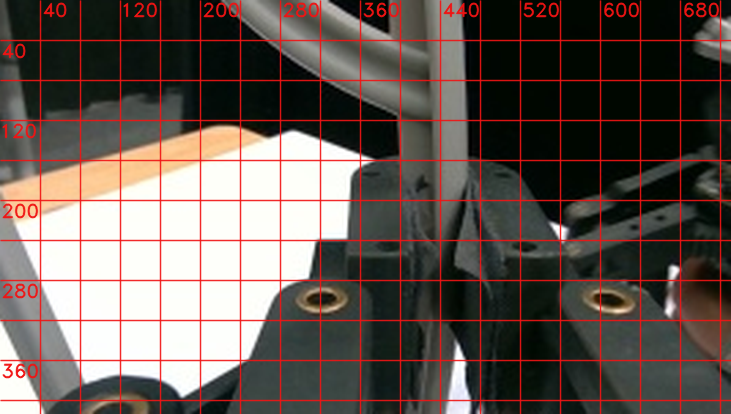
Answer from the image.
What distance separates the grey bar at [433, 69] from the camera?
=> 9.4 cm.
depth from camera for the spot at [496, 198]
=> 9.7 cm.
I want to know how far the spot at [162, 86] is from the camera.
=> 254.5 cm.
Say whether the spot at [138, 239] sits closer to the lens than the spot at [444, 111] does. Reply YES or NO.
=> NO.
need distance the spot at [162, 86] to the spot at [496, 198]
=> 264.4 cm.
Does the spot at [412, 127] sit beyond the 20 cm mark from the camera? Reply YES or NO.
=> NO.
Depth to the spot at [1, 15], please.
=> 159.2 cm.
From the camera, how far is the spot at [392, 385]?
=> 8.5 cm.
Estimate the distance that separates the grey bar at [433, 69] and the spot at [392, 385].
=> 4.9 cm.
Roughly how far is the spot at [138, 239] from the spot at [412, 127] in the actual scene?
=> 35.5 cm.
